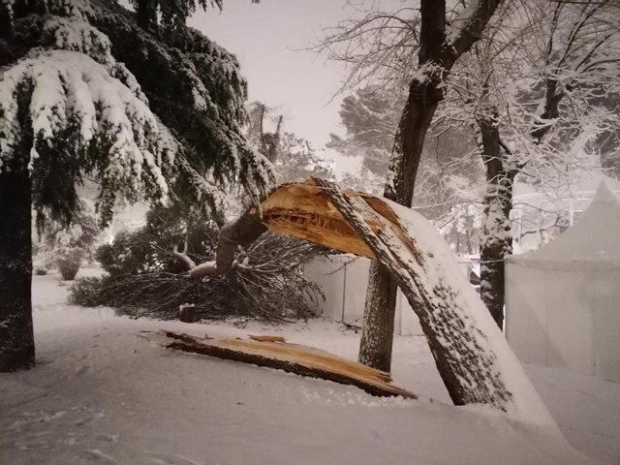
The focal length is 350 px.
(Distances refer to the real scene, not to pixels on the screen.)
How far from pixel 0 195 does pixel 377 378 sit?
4.56m

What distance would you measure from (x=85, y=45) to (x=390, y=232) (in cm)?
339

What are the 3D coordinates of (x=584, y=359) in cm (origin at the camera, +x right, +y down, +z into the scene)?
(484, 225, 610)

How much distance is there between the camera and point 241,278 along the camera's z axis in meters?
9.48

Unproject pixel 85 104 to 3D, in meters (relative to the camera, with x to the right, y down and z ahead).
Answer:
(-1.78, -1.02, 2.74)

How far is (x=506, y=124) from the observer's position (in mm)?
7570

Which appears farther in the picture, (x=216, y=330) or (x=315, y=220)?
(x=216, y=330)

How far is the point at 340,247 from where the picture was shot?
4859 mm

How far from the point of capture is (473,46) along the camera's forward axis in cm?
611

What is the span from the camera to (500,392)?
2.81m

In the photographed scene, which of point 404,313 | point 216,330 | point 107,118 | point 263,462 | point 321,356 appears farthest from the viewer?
point 404,313

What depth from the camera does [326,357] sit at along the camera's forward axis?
4121 millimetres

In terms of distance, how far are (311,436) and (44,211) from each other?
569cm

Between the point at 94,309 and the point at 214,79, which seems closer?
the point at 214,79

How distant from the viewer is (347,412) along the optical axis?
2.88 m

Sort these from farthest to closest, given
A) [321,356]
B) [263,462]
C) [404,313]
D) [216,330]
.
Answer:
[404,313] → [216,330] → [321,356] → [263,462]

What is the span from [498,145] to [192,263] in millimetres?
8399

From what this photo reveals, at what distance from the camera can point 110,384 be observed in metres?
3.42

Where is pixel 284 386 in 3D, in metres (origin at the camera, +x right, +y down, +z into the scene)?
(-0.26, 1.55, 3.50)

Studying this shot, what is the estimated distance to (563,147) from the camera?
41.7ft

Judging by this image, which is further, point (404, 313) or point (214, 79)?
point (404, 313)

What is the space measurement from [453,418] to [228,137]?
391cm

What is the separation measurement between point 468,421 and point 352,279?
7998 millimetres
